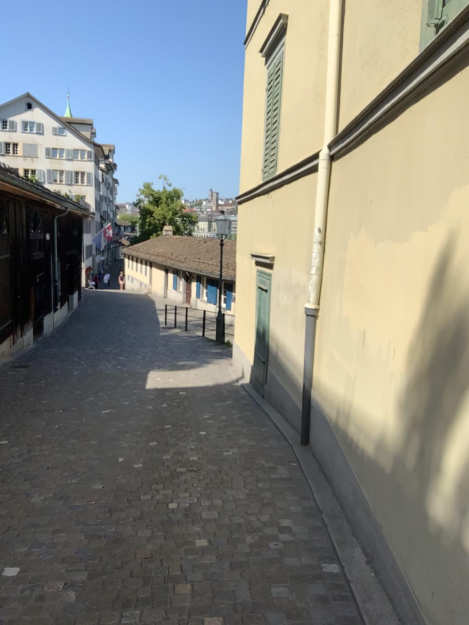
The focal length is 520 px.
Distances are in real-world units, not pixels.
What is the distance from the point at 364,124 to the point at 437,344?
1.89 m

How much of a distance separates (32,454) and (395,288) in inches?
153

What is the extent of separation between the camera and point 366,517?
2941 mm

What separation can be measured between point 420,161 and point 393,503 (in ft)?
5.23

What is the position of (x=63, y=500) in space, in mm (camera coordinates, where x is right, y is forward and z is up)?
(-1260, 3840, -1392)

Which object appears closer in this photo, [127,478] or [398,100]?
[398,100]

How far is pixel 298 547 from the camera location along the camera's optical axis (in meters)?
3.05

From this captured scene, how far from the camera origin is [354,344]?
11.4ft

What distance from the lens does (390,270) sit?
108 inches

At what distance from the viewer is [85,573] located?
9.18 ft

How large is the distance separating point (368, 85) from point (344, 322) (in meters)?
1.62

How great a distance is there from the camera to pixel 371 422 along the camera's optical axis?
2.96m

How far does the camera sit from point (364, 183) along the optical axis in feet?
11.1

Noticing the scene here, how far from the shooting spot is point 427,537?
203cm

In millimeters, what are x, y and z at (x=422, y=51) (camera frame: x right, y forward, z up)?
(837, 2344, 1161)

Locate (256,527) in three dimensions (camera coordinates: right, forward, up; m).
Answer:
(0.13, 3.33, -1.38)

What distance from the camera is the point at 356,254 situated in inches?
139

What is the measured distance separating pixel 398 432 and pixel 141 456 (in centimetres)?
304

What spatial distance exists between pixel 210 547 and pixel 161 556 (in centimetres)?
29

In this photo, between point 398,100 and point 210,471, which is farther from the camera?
point 210,471
